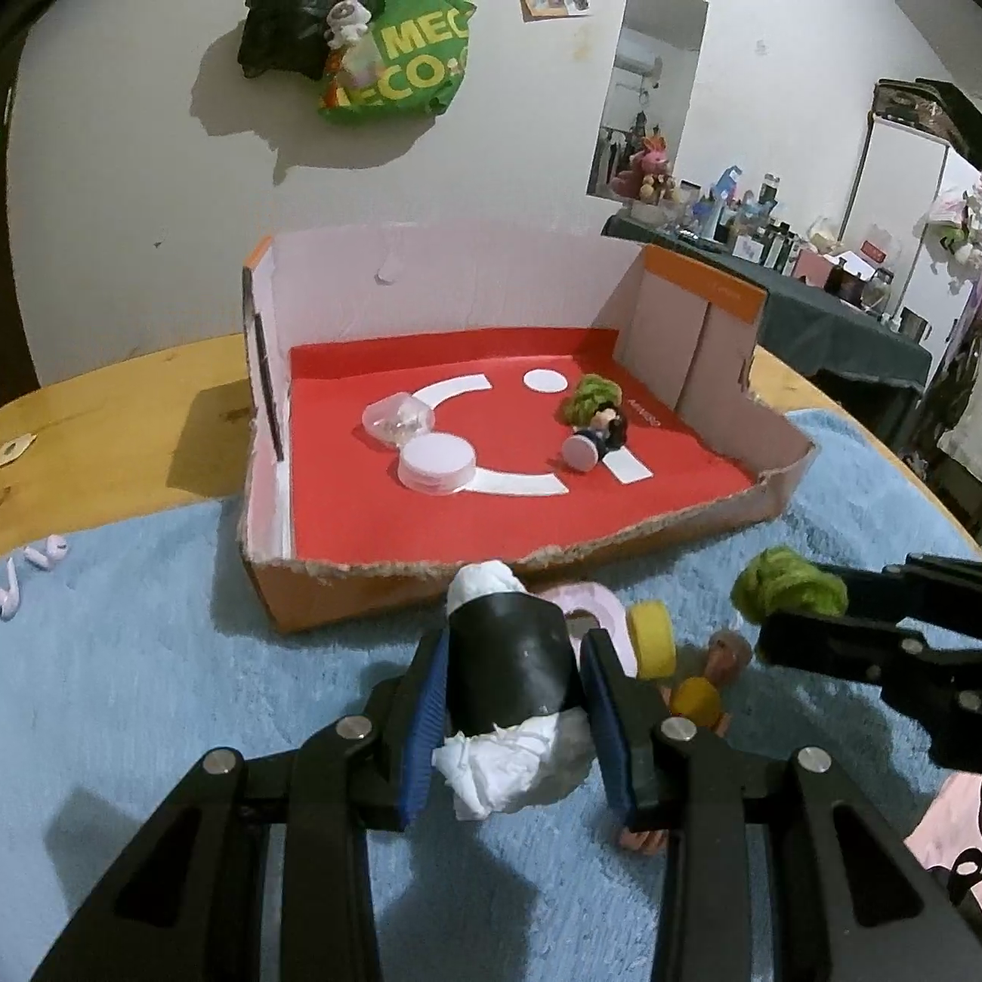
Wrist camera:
To pick up the white lid at pixel 437,467, how wide is it across (millimetres)?
=> 39 millimeters.
Distance between the yellow cap at pixel 651,639 and the white lid at pixel 437,467 please
Measure in millimetres.
=> 128 millimeters.
What is the distance between the camera and the cardboard box at pixel 379,597 (millimetres)?
=> 152 millimeters.
Please compare the blue towel at pixel 137,680 and the white lid at pixel 437,467 and say which is nearer to the camera.
=> The blue towel.
Estimate how far from the lens the yellow cap at pixel 651,639 is. Measure in millimetres.
=> 158 millimeters.
